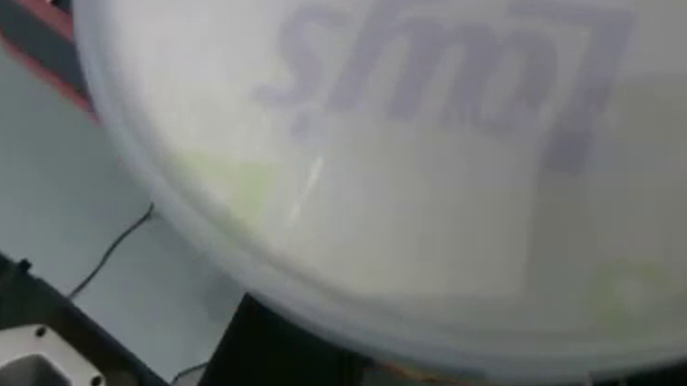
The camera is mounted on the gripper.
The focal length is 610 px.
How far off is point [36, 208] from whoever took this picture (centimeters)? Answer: ~146 centimetres
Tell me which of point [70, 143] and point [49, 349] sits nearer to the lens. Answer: point [49, 349]
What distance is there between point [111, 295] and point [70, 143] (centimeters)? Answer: ~38 centimetres
